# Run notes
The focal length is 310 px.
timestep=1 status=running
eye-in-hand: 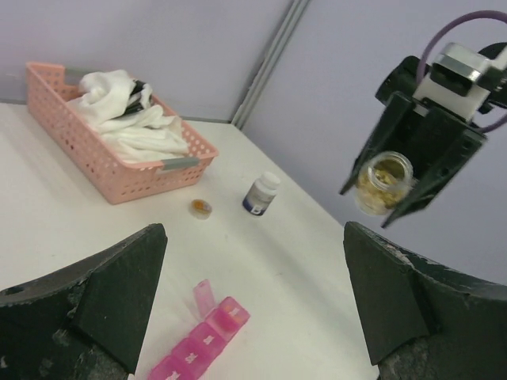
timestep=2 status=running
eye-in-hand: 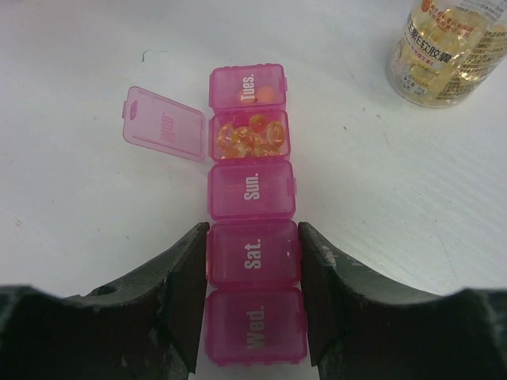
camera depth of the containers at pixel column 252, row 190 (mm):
139
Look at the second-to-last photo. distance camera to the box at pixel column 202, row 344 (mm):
335
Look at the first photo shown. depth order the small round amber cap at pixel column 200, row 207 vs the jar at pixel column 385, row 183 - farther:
small round amber cap
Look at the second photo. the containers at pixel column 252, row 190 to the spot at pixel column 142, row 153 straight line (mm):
74
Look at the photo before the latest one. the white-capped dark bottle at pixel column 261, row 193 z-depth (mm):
595
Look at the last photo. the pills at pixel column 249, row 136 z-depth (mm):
151
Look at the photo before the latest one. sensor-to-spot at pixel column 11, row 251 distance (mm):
336
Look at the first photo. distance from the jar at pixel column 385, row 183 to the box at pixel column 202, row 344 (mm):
260
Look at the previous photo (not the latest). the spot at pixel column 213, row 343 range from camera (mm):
343
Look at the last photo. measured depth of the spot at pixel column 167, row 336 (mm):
76
